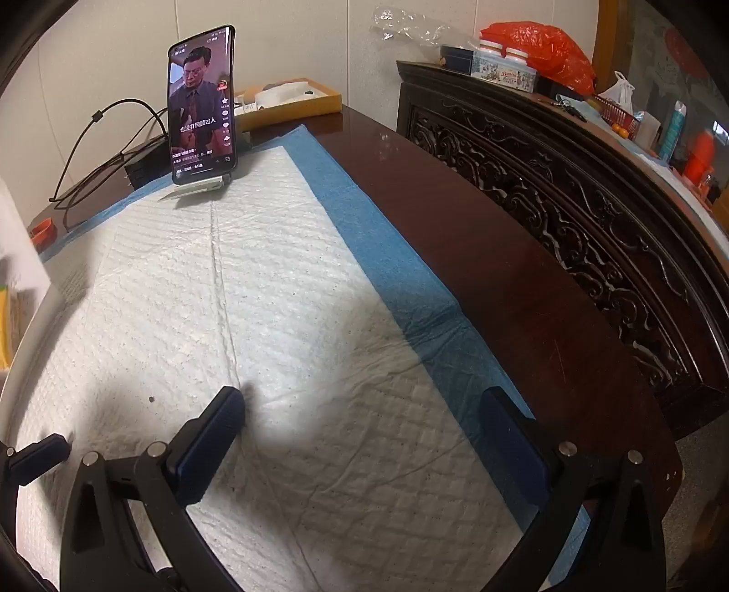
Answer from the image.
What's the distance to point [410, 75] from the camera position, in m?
Close to 0.519 metres.
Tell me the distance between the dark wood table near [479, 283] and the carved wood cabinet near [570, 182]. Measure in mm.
Somewhere around 336 millimetres.
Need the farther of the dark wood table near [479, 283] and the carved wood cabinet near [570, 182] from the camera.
I'd go with the carved wood cabinet.
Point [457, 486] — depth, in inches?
3.6 inches, roughly.
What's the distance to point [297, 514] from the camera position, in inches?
Roughly 3.3 inches from the viewpoint.
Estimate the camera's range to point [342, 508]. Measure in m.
I'd estimate 0.087 metres.
